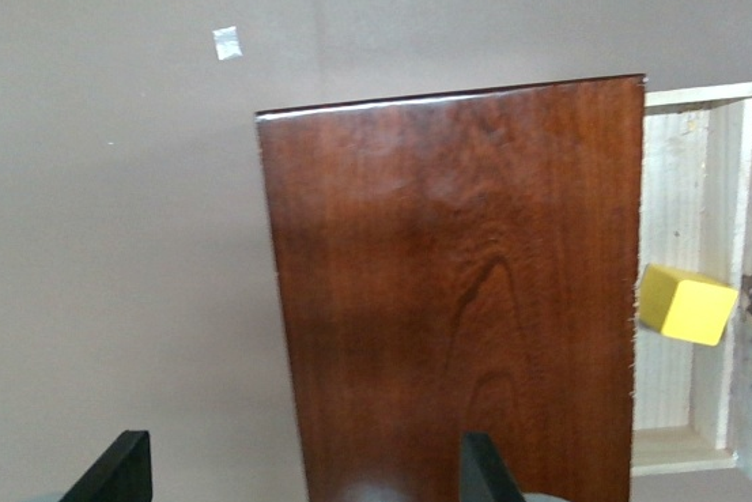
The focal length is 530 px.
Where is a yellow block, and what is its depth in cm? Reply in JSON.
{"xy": [687, 306], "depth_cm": 41.3}
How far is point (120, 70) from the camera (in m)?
0.543
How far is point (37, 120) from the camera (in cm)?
55.8
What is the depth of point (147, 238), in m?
0.588
